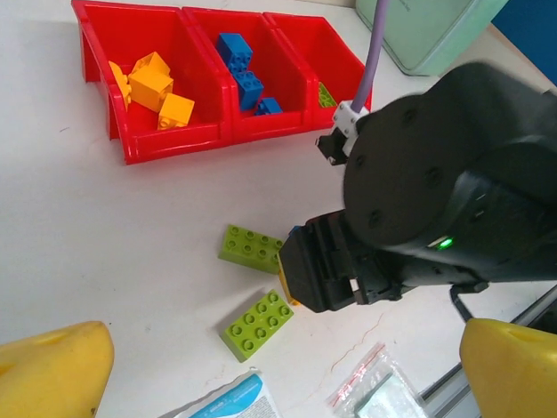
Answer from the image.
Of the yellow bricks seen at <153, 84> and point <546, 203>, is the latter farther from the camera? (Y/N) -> N
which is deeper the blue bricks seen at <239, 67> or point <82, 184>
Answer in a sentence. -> From the camera's viewpoint, the farther of the blue bricks seen at <239, 67> and point <82, 184> is the blue bricks seen at <239, 67>.
